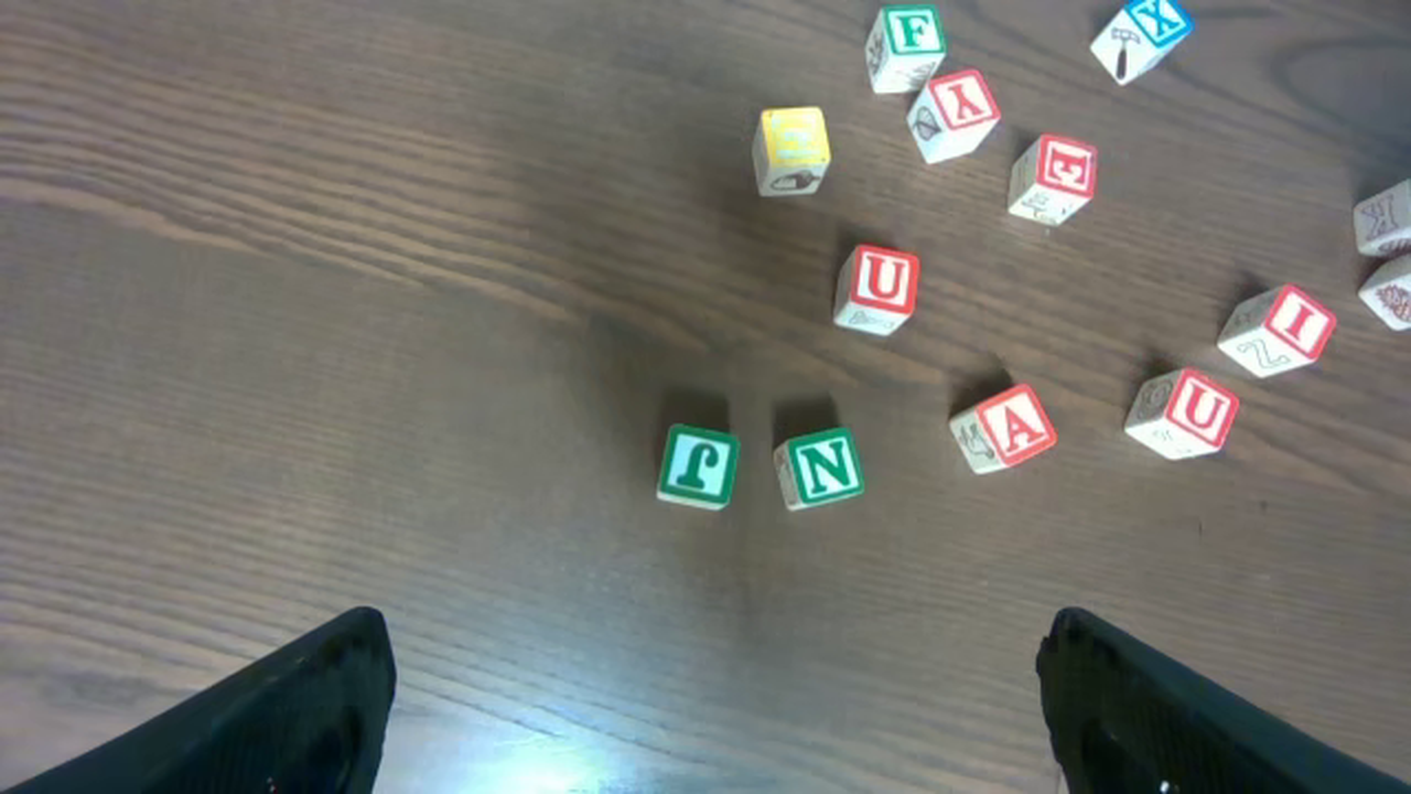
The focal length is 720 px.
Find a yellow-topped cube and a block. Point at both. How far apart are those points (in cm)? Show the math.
Yellow-topped cube: pixel (790, 151), depth ≈ 34.2 cm
Block: pixel (1275, 334), depth ≈ 34.3 cm
Gap in the image plane ≈ 25.1 cm
Depth gap = 34.3 - 34.2 = 0.1 cm
Straight-line distance = √(gap in the image plane² + depth gap²) = √(25.1² + 0.1²) = 25.1 cm
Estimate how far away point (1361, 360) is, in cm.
37.9
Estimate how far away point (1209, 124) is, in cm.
40.3
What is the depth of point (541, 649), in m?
0.310
